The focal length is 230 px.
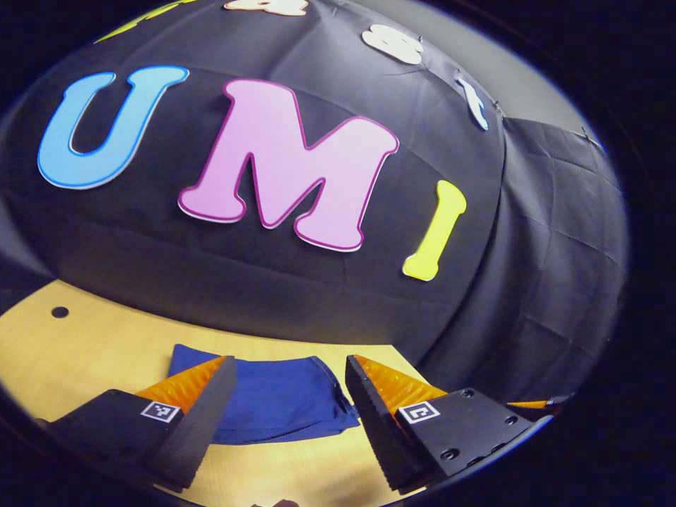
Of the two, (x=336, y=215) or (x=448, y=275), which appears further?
(x=448, y=275)

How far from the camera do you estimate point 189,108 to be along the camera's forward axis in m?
0.254

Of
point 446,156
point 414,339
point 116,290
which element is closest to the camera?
point 116,290

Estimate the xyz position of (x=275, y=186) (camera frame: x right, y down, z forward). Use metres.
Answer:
(-0.107, -0.135, 0.373)

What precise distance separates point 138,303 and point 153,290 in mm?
71

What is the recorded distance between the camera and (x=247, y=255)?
1.332 feet

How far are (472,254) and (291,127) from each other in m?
0.708

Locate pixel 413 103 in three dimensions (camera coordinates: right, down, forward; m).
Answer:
(0.222, -0.431, 0.435)

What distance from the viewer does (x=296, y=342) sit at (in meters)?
0.568

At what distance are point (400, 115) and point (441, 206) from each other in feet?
0.937

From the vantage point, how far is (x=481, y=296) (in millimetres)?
741

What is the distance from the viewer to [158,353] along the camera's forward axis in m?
0.320

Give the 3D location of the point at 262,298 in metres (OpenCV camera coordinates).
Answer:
(-0.159, 0.109, 0.452)

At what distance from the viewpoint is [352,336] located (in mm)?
608

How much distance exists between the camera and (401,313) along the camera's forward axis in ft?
2.103

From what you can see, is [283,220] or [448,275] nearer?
[283,220]

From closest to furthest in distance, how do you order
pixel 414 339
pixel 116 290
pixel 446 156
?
pixel 116 290, pixel 446 156, pixel 414 339

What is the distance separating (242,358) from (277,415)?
18.8 centimetres

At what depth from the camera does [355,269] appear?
515 millimetres

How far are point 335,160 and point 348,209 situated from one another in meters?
0.114

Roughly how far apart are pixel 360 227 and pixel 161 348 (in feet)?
1.778

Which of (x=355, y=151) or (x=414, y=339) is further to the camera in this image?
(x=414, y=339)

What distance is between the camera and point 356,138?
0.404 metres
